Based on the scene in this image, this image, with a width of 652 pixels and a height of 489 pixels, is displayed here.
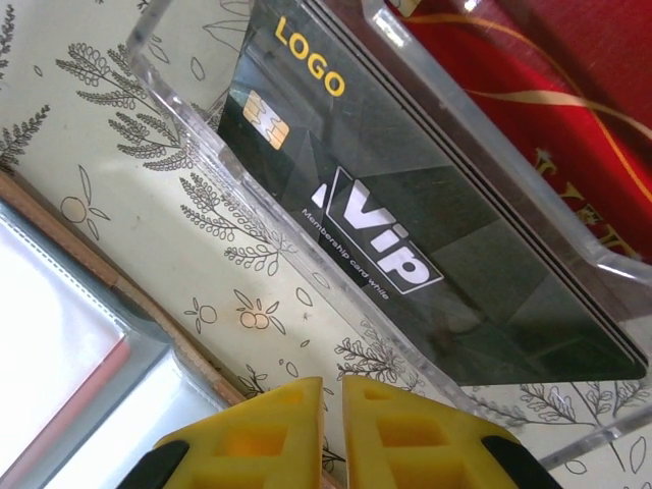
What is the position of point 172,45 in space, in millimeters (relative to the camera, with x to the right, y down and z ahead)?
(-43, -55, 109)

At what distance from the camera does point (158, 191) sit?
11.7 centimetres

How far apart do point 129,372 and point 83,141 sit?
0.229 feet

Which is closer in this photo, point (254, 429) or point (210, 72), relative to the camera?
point (254, 429)

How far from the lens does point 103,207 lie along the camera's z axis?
4.72 inches

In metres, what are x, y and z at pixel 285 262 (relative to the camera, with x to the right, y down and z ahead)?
(-0.013, 0.005, 0.116)

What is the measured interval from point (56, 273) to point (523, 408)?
140 millimetres

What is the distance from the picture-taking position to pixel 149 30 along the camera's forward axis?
10.9 cm

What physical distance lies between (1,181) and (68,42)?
0.147ft

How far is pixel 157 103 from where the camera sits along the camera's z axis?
11.2 centimetres

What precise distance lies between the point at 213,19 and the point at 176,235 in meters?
0.061

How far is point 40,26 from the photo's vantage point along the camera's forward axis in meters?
0.112

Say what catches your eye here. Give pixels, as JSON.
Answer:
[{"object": "dark red card", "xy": [541, 93]}, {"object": "clear plastic tray", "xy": [255, 193]}, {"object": "black VIP card", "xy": [408, 234]}]

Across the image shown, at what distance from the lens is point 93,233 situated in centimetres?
12.2

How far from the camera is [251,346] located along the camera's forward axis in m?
0.122

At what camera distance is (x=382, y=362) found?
0.118 m

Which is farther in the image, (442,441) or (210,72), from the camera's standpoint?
(210,72)
